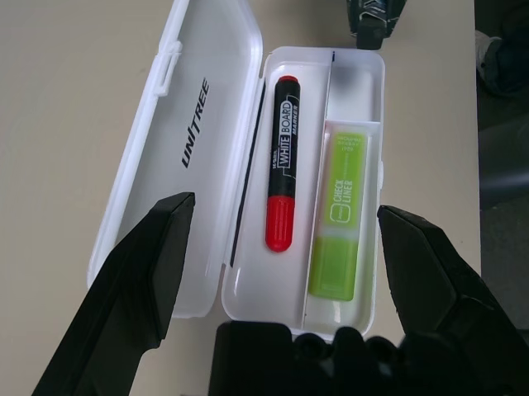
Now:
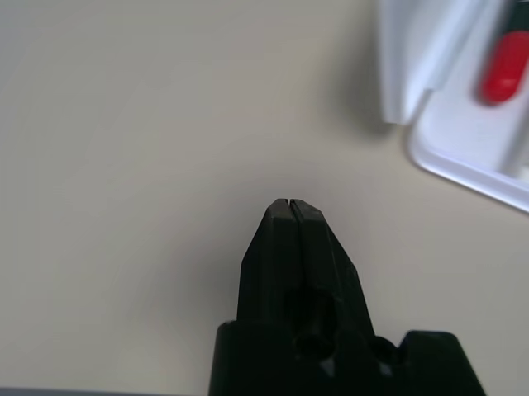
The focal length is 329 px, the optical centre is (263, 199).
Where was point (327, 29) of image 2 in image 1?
hidden
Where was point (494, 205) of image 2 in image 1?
hidden
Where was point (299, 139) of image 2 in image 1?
hidden
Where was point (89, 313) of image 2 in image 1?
out of view
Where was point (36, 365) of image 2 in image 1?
out of view
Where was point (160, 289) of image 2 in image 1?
out of view
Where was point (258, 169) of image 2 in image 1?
hidden
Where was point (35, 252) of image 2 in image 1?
out of view
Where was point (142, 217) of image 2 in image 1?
out of view
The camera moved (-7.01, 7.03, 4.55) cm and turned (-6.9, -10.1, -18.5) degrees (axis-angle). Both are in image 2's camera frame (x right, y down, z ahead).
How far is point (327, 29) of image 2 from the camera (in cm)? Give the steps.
Match in image 1: hidden, so can't triangulate
Depth ≈ 18.7 cm
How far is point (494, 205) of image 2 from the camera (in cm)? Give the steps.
Match in image 1: hidden, so can't triangulate
Depth ≈ 14.3 cm
